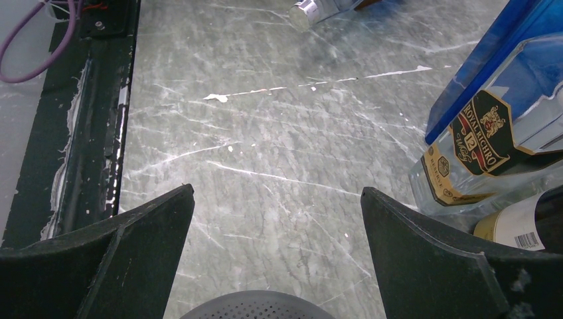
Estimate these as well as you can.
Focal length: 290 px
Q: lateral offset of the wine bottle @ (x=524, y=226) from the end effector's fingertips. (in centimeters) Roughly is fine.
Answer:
right by 19 cm
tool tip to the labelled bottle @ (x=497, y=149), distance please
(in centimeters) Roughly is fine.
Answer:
16 cm
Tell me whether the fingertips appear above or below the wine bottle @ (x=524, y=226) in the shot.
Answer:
above
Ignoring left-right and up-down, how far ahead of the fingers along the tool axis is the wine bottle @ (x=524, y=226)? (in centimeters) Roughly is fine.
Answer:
2 cm
